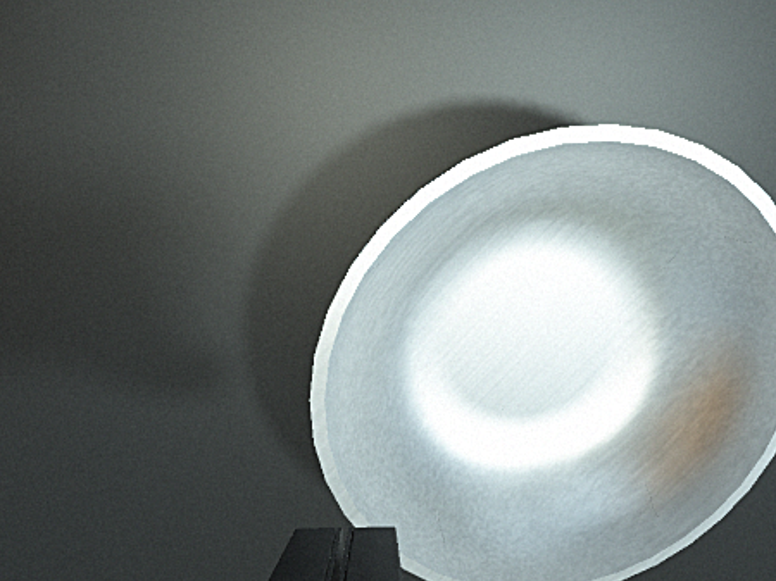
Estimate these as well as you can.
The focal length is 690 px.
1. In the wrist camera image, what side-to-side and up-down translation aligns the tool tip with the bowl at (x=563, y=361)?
5.2cm to the right and 2.2cm up.
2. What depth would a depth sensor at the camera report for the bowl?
18.1cm.
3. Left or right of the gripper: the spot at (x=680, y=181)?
Right.
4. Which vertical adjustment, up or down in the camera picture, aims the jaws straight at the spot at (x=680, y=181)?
Up.
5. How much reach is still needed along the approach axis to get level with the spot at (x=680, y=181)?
4.0cm.
